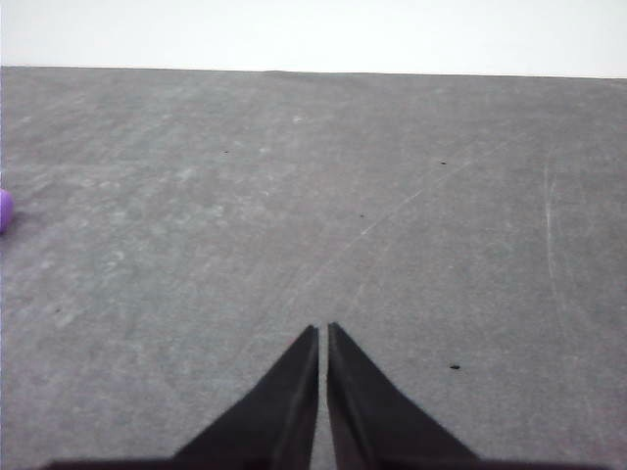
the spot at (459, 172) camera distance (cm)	42.3
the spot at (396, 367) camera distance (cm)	24.5
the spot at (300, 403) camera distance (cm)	8.4
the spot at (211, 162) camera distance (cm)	45.6
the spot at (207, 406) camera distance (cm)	22.9
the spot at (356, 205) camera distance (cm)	38.2
